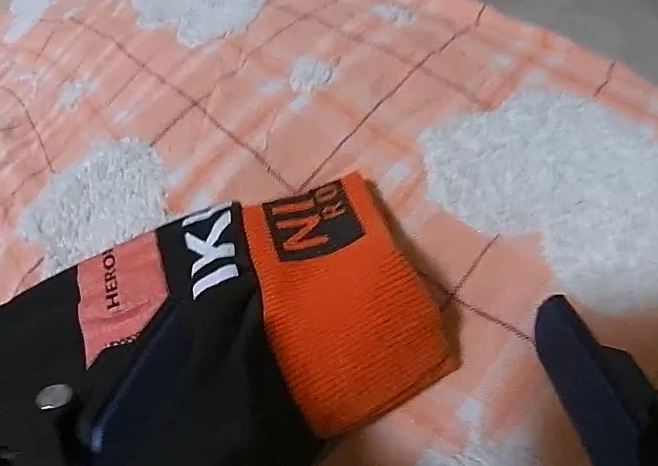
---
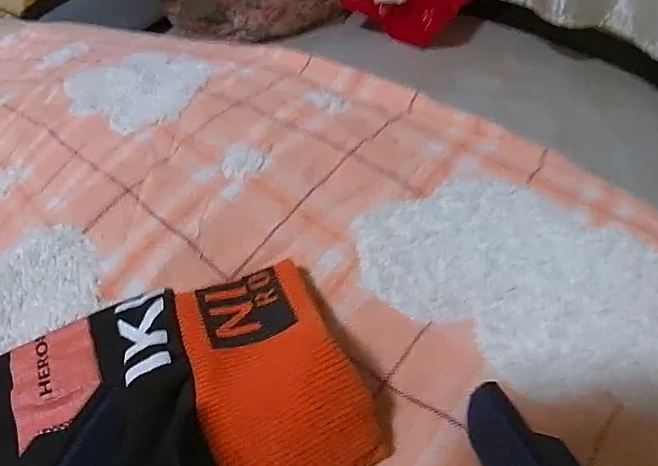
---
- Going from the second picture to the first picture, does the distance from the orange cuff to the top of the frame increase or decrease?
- Decrease
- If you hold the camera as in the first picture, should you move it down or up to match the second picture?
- Up
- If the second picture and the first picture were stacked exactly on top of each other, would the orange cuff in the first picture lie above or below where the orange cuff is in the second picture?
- Above
